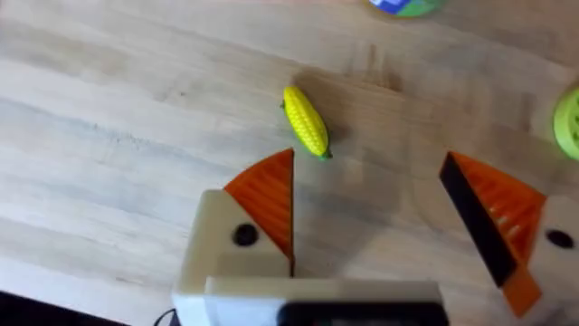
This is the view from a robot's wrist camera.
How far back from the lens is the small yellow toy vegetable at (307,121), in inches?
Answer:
14.6
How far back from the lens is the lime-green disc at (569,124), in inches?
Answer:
15.9
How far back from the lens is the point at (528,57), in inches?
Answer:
16.9
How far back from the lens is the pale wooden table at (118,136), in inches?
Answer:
15.6
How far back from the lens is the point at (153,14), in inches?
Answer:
16.2
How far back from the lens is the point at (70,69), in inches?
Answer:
15.7
